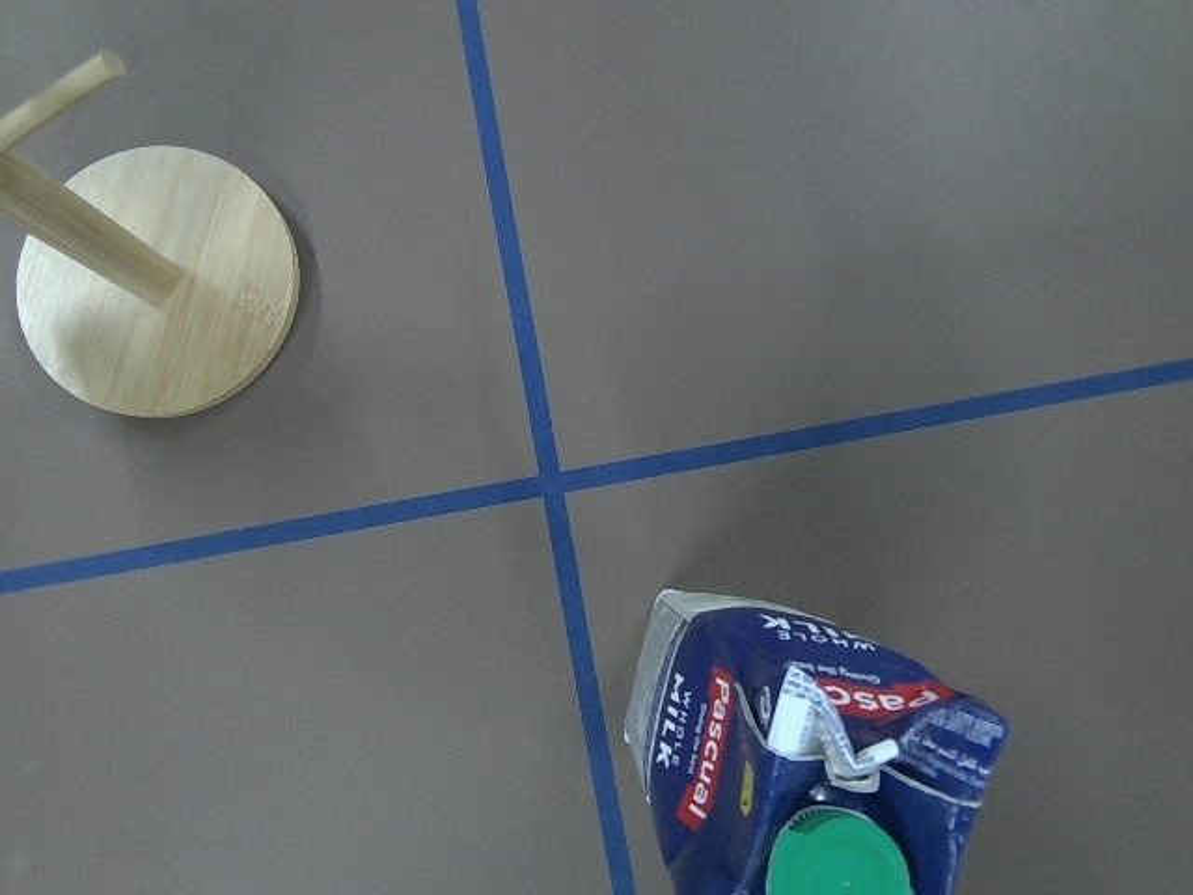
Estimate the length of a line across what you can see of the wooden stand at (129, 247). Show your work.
True size ≈ 12.1 cm
Opposite edges: (21, 320), (241, 173)
Size in pixels = √((241 − 21)² + (320 − 173)²) = 265 px
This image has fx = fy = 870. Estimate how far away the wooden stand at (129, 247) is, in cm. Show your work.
Distance from the camera = focal length × true size / size in pixels = 870 × 12.1 / 265 = 39.7 cm
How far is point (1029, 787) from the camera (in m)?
0.395
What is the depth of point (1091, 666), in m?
0.402
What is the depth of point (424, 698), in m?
0.392
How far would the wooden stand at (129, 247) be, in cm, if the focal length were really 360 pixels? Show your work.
Distance from the camera = focal length × true size / size in pixels = 360 × 12.1 / 265 = 16.4 cm
